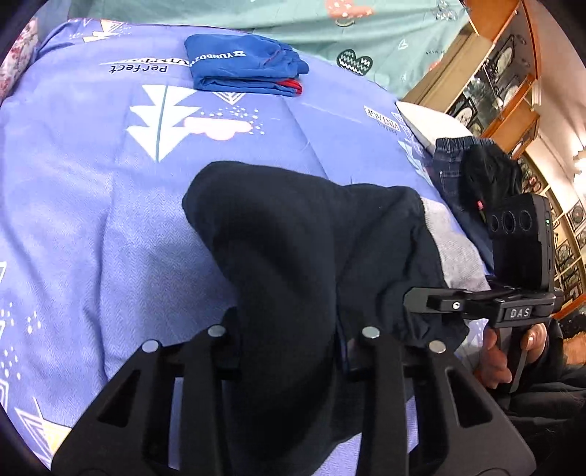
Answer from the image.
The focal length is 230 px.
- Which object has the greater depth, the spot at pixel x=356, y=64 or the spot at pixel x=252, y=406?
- the spot at pixel x=356, y=64
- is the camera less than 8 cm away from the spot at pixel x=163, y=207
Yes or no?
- no
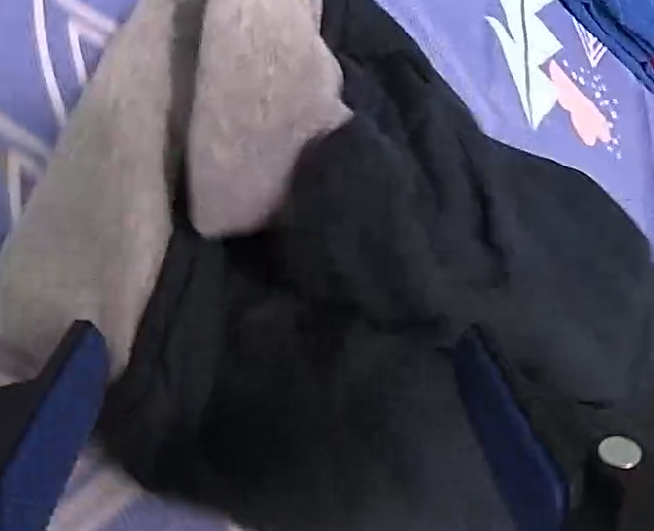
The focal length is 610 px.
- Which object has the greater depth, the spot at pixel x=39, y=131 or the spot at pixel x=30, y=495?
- the spot at pixel x=39, y=131
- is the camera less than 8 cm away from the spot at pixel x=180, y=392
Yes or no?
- no
